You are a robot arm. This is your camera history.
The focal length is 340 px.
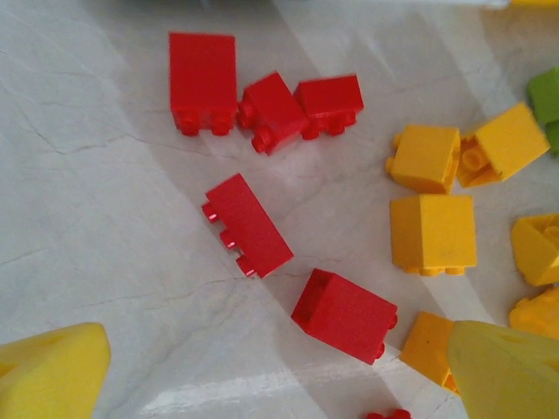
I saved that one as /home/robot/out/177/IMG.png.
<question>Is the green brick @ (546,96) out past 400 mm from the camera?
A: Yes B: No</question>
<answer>B</answer>
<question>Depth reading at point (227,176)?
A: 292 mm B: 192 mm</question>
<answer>B</answer>
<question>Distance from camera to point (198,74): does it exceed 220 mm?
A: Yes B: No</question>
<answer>B</answer>
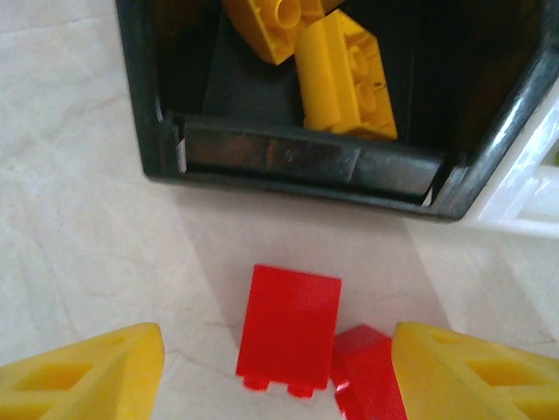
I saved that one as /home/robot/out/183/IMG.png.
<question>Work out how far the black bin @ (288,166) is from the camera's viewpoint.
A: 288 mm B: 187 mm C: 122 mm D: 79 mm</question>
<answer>C</answer>
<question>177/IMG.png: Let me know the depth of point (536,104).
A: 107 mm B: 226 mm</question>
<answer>B</answer>
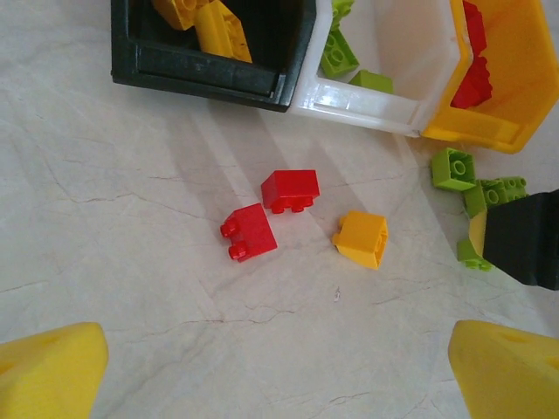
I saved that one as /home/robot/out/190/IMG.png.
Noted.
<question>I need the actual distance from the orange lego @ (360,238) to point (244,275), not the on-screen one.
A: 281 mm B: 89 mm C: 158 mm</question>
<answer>B</answer>
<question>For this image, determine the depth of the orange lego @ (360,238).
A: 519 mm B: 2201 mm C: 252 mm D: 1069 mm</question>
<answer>C</answer>
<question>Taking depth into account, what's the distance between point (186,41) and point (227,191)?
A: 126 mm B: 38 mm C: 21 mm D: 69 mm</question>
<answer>A</answer>
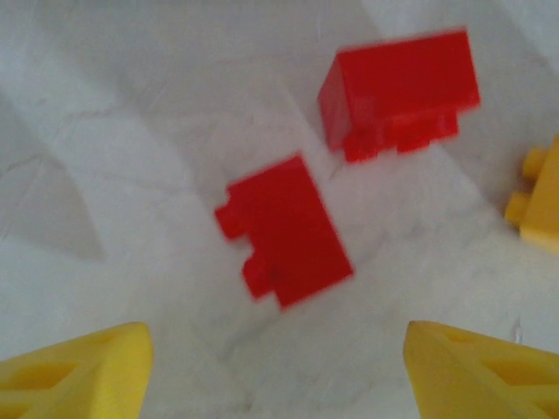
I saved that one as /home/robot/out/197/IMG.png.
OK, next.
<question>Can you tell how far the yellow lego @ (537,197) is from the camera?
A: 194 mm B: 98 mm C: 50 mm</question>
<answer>B</answer>
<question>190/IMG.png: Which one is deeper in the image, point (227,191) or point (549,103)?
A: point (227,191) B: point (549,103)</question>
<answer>B</answer>
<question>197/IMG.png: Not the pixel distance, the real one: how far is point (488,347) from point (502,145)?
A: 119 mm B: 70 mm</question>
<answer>B</answer>
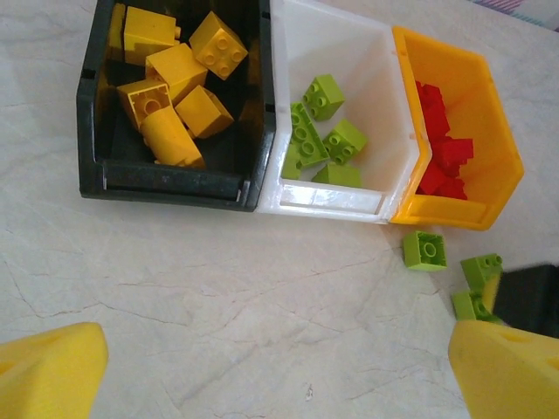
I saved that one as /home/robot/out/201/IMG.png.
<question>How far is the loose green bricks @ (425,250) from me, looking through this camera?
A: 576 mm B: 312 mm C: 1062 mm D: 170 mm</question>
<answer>B</answer>
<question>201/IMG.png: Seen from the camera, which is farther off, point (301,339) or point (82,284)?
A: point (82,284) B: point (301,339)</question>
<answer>B</answer>
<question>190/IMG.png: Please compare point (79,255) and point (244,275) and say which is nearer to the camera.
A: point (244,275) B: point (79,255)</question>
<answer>B</answer>
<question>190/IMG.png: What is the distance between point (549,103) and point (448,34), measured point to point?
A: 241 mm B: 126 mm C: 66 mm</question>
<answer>B</answer>
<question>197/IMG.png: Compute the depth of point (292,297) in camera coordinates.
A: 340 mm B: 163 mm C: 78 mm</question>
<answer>C</answer>
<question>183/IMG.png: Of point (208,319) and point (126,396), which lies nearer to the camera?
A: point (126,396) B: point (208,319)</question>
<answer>A</answer>
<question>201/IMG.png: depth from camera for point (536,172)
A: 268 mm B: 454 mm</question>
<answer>B</answer>
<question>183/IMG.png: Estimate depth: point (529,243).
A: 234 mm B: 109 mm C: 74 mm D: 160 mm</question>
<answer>D</answer>
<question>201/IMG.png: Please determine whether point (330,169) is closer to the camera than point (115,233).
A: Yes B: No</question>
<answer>B</answer>
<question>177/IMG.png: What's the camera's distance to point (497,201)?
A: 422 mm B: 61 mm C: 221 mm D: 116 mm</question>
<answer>C</answer>
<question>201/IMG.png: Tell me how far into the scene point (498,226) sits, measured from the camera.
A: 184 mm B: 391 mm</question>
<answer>B</answer>
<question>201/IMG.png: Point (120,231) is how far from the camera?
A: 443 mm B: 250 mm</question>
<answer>B</answer>
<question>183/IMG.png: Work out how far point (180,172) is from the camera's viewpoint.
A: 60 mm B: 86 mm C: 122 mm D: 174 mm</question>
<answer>C</answer>
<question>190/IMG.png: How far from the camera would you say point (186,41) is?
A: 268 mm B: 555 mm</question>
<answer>A</answer>
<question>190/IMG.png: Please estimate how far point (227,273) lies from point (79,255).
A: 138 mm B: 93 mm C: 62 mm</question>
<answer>B</answer>
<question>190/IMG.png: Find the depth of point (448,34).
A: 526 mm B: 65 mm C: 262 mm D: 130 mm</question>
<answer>C</answer>
